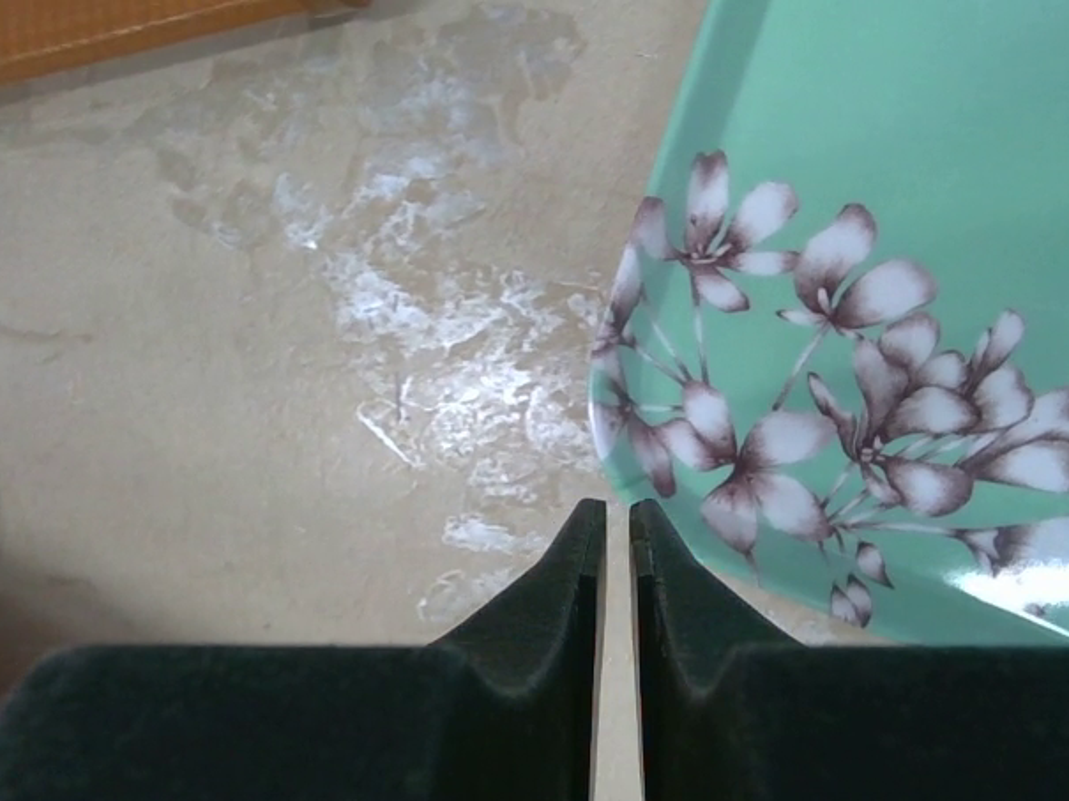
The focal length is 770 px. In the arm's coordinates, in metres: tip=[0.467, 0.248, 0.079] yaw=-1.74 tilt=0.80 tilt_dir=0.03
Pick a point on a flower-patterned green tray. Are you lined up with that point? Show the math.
Flower-patterned green tray: pixel (993, 213)
Spot straight below the gripper: (662, 470)
Gap right in the picture ≈ 0.080 m
Gap up in the picture ≈ 0.063 m
Picture right, in the arm's axes = (cos(yaw), sin(yaw)) = (cos(-1.74), sin(-1.74)) = (-0.168, -0.986)
Picture up, in the arm's axes = (-sin(yaw), cos(yaw)) = (0.986, -0.168)
Move = gap right * picture right + gap up * picture up = 0.080 * (-0.168, -0.986) + 0.063 * (0.986, -0.168) = (0.049, -0.089) m
Target = tip + move = (0.467, 0.248) + (0.049, -0.089) = (0.516, 0.159) m
Distance to move = sqrt(0.049^2 + (-0.089)^2) = 0.102 m
Lined up (within 0.02 m)? 0.102 >= 0.02, so no
